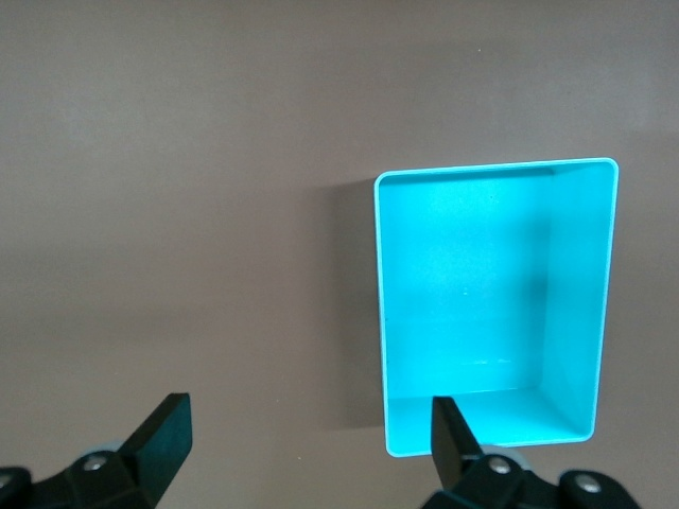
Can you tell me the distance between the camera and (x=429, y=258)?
51.7 cm

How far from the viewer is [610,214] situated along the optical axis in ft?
1.367

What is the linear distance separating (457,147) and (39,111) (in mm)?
483

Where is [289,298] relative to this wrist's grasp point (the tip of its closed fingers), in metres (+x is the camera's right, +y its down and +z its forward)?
(-0.056, -0.006, 0.356)

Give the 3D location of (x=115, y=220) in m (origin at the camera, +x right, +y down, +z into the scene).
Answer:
(-0.273, -0.044, 0.491)

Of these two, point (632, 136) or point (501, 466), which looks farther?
point (632, 136)

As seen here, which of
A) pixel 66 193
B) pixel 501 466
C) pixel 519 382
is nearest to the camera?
pixel 501 466

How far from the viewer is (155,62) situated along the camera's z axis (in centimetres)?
45.5

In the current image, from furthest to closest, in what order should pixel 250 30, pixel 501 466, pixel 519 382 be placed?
pixel 519 382, pixel 250 30, pixel 501 466

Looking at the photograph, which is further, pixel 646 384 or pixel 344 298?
pixel 646 384

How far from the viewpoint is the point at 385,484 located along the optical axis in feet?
1.919

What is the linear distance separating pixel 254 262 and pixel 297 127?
0.170 m

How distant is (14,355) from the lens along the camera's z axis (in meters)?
0.523

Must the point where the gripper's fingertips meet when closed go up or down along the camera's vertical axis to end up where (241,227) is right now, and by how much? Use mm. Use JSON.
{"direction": "up", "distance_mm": 95}

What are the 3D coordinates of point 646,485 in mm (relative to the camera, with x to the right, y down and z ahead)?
(449, 337, 601)

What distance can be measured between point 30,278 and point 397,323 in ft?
1.517

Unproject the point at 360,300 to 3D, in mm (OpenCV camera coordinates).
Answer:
(23, 56, 524)

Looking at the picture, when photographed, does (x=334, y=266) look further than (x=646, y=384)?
No

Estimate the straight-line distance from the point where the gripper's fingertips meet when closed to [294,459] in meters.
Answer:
0.469

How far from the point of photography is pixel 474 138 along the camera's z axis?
1.592 ft

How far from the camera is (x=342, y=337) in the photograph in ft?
1.753

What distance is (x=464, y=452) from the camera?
0.114 meters

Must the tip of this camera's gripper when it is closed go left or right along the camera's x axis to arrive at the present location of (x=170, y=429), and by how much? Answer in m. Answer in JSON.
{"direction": "left", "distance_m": 0.045}

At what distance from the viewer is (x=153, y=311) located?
0.517 m

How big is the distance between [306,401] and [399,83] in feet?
1.374

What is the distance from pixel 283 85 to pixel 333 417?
0.428 metres

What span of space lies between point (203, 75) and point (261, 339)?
32.4 centimetres
